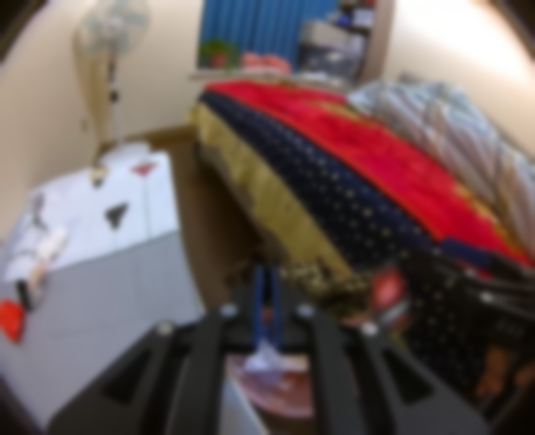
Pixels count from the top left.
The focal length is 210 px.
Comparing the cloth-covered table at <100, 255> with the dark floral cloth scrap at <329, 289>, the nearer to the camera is the dark floral cloth scrap.
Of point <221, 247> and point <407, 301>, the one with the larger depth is point <221, 247>.
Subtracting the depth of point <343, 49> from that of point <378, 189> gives -1235 millimeters.
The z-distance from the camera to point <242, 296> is 88 millimeters.
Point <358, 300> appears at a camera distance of 112 millimeters.
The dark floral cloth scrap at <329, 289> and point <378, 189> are 218 millimeters apart.
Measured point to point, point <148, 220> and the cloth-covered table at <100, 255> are 110 millimeters apart.
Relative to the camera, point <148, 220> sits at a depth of 318 millimeters.
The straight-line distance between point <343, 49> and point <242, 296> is 2445 millimeters.
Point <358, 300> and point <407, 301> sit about 199 millimeters from each other.
